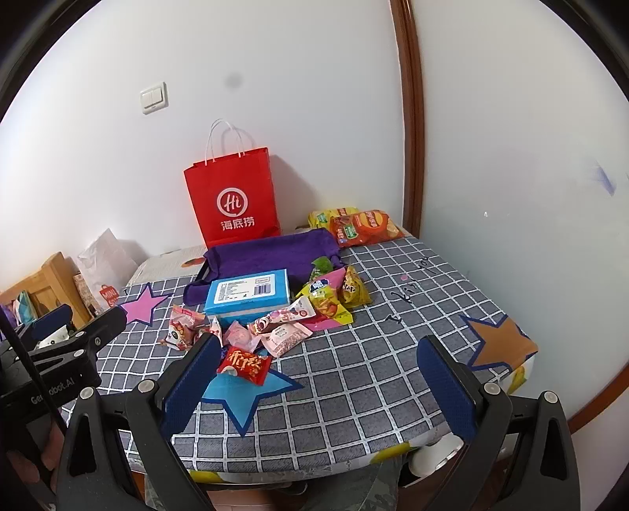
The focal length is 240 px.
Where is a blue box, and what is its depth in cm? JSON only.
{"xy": [243, 298], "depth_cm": 40.2}
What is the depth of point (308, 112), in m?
0.611
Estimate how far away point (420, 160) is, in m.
0.706
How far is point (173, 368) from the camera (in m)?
0.077
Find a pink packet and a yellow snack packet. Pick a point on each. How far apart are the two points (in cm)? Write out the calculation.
Pink packet: at (287, 336), depth: about 37.5 cm
Yellow snack packet: at (354, 291), depth: about 39.8 cm
Gap in the image plane: about 13.0 cm
Depth gap = 39.8 - 37.5 = 2.3 cm
Distance = sqrt(gap in the image plane^2 + depth gap^2) = sqrt(13.0^2 + 2.3^2) = 13.2 cm
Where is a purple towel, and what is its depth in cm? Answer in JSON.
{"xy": [293, 252], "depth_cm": 63.5}
